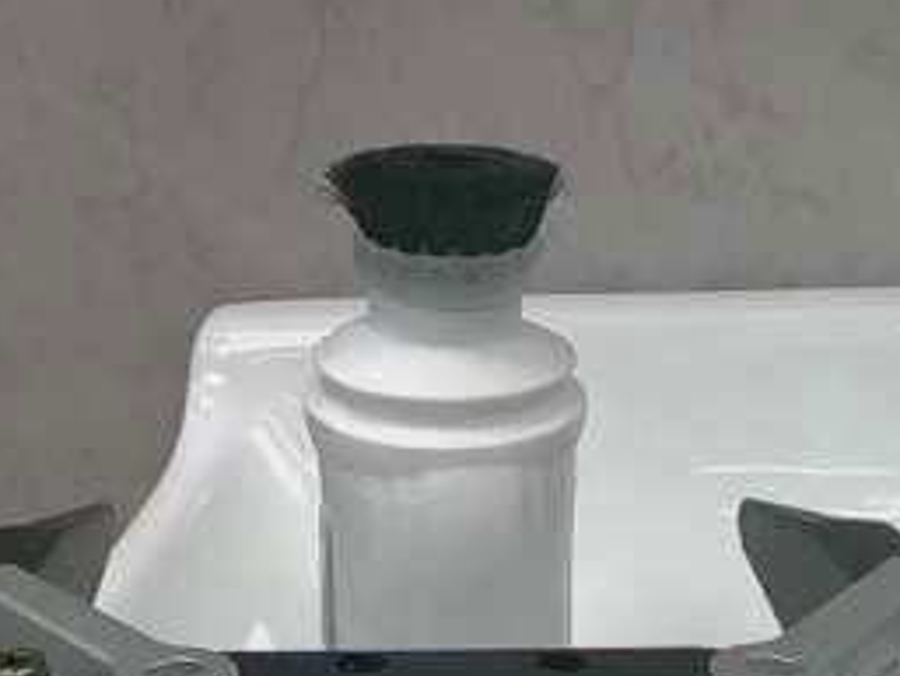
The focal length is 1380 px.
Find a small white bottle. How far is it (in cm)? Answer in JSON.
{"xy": [446, 453], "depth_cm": 18.5}
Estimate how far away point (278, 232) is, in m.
0.391
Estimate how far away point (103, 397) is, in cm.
41.5
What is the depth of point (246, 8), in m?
0.376
